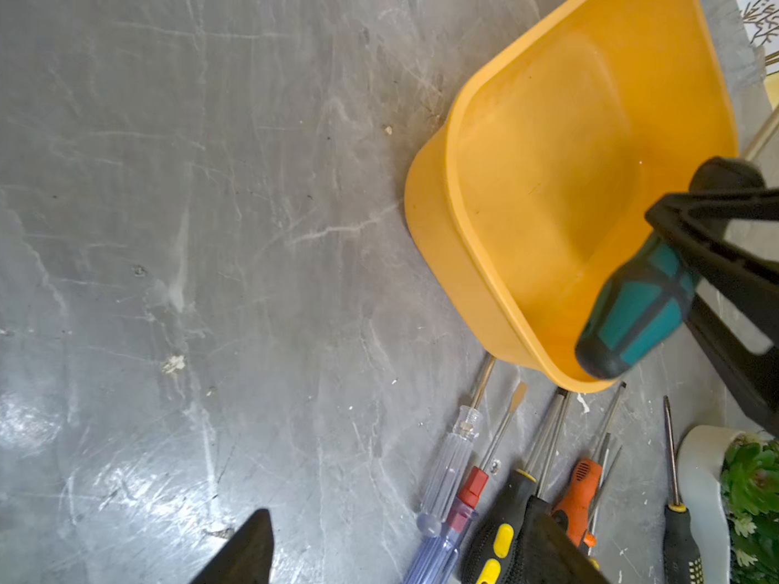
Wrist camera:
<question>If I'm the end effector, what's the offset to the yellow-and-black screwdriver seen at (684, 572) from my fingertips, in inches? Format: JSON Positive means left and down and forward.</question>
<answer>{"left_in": -10.6, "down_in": 10.3, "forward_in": 5.8}</answer>
